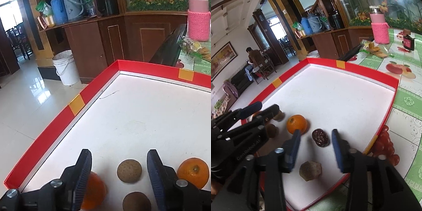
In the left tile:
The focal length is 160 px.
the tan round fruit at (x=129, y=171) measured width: 2 centimeters
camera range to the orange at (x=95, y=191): 11 centimeters
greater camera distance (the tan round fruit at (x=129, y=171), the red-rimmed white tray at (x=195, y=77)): the red-rimmed white tray
